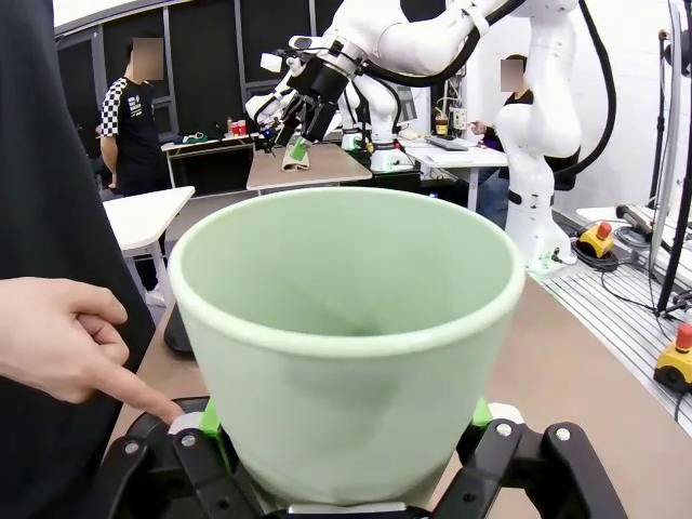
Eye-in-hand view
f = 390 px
**The spot at <117, 42> closer than the spot at <488, 189>? Yes or no?**
no

**From where the camera stands, is the spot at <623, 78> or the spot at <381, 175> closer?**
Comparing the spot at <623, 78> with the spot at <381, 175>, the nearer to the camera is the spot at <381, 175>.

**Could you check which is nearer to the camera, the spot at <168, 76> or the spot at <17, 135>?**
Comparing the spot at <168, 76> with the spot at <17, 135>, the nearer to the camera is the spot at <17, 135>.

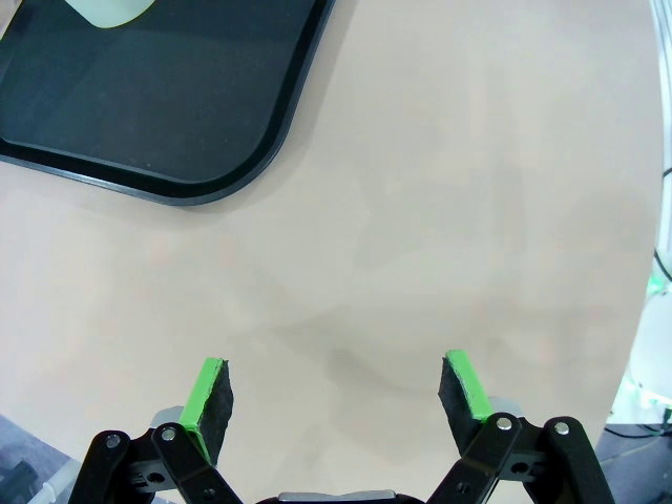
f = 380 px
**The spot at <413, 435> closer than the spot at <559, 448>? Yes or no?**
no

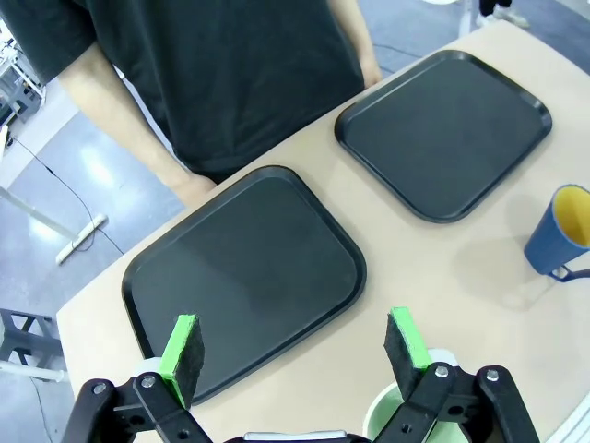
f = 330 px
**The spot at <60, 342> closer than the spot at <66, 35>? Yes or no?**
no

